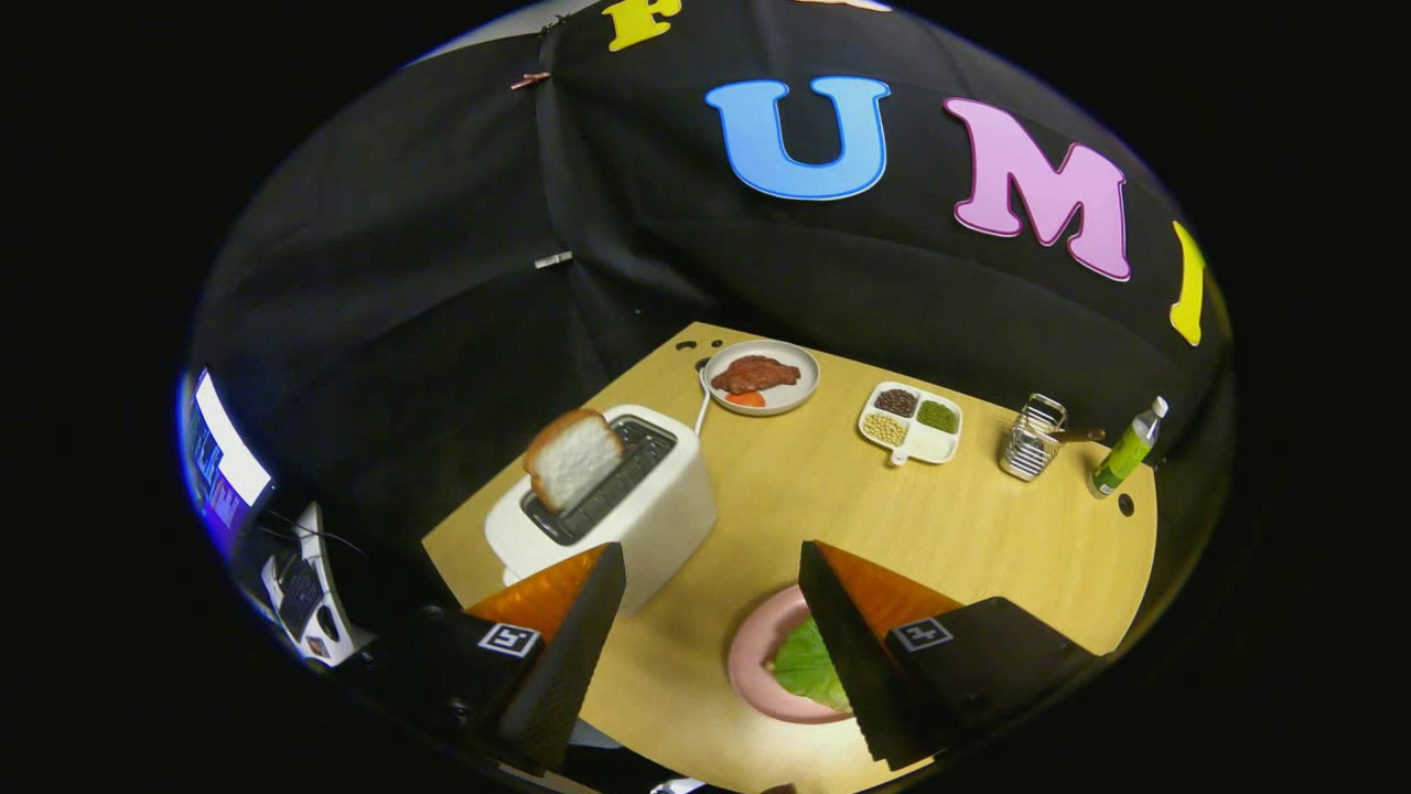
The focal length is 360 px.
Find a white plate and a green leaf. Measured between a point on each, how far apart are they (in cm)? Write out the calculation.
White plate: pixel (796, 395), depth: about 61.1 cm
Green leaf: pixel (808, 669), depth: about 25.6 cm
Difference in the image plane: about 32.4 cm
Depth difference = 61.1 - 25.6 = 35.5 cm
Distance = sqrt(difference in the image plane^2 + depth difference^2) = sqrt(32.4^2 + 35.5^2) = 48.1 cm
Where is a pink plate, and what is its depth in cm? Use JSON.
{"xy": [752, 658], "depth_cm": 28.2}
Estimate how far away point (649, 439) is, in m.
0.336
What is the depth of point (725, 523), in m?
0.437
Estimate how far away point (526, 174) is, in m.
0.617
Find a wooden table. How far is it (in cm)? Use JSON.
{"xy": [992, 519], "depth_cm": 36.0}
